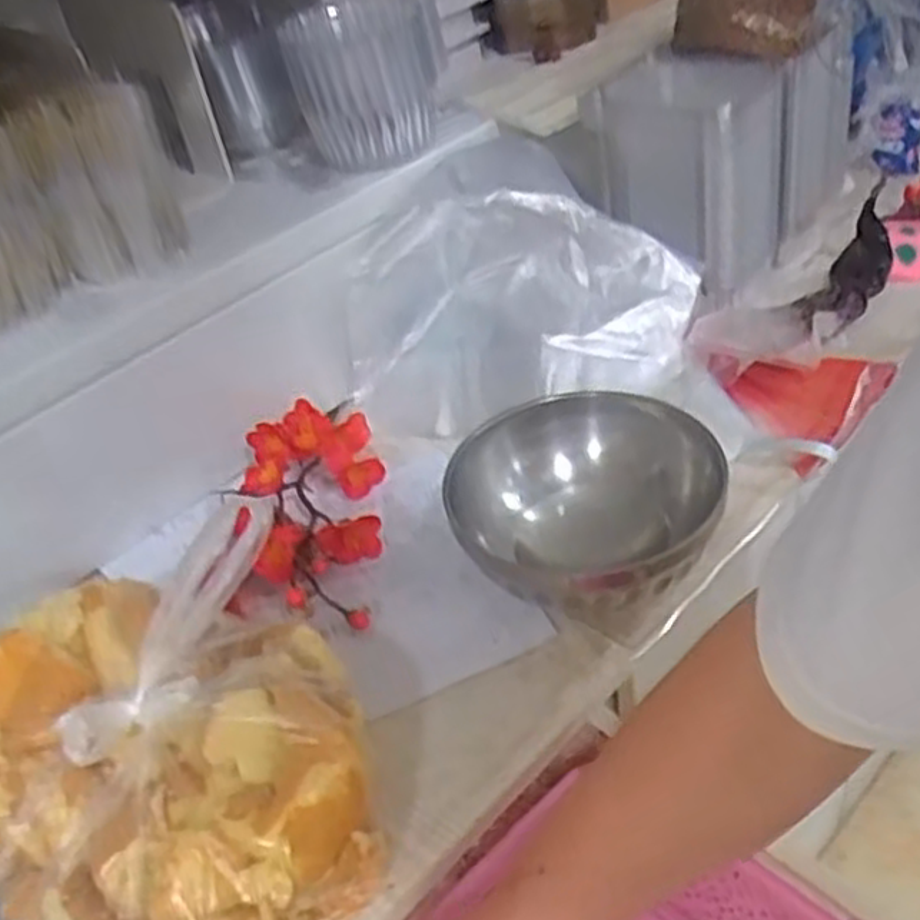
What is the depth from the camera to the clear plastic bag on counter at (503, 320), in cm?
77.6
